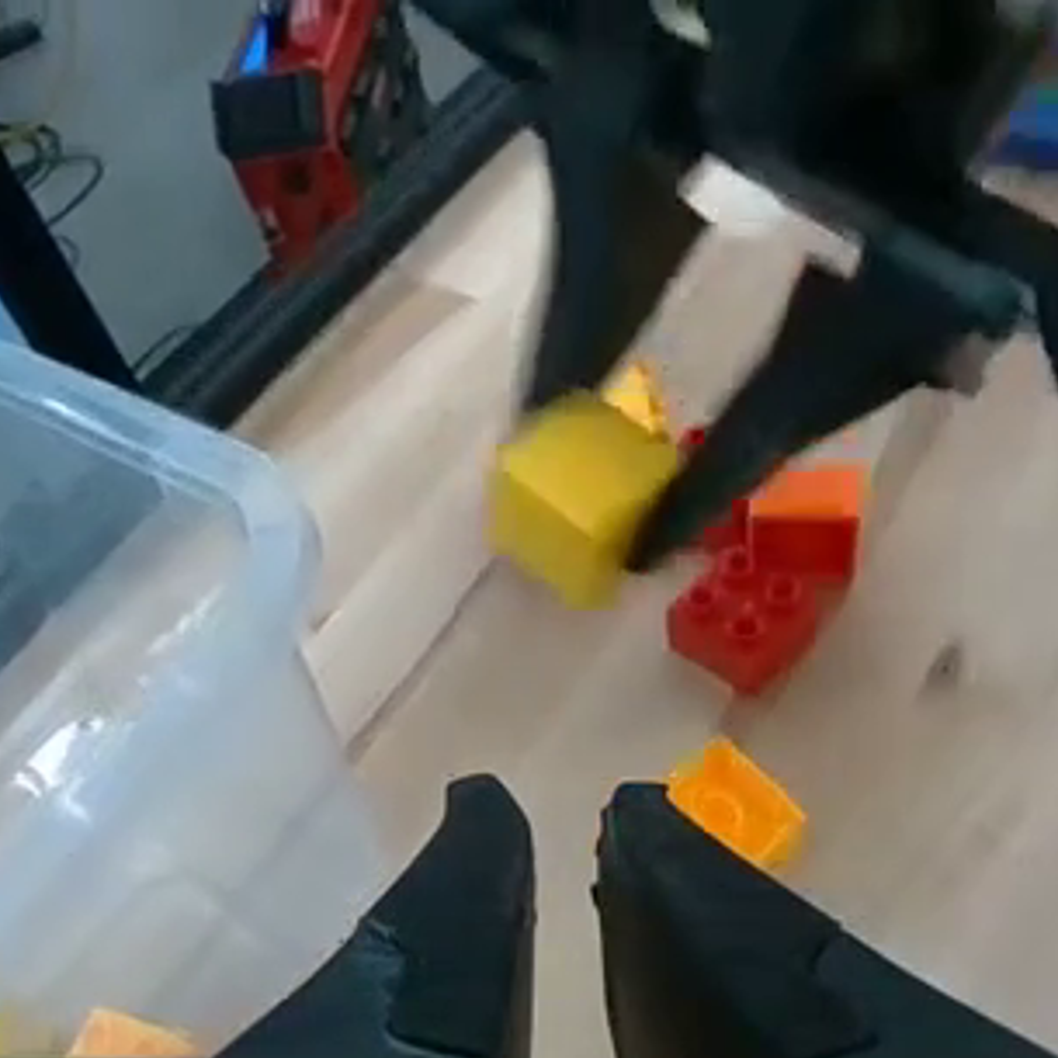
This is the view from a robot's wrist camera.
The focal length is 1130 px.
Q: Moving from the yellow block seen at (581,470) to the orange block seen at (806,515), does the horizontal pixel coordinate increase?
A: yes
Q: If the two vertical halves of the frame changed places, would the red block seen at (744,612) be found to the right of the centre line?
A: no
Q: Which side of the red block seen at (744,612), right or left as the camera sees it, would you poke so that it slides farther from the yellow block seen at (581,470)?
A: left
